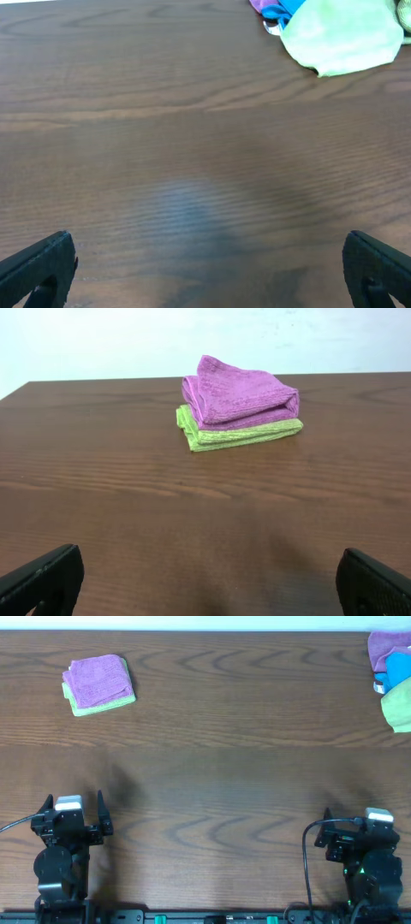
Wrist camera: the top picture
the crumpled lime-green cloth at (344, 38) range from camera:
38 cm.
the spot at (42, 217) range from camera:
23 cm.
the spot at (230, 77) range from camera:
35 cm.
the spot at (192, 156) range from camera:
28 cm.
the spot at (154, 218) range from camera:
23 cm.
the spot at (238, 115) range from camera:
31 cm.
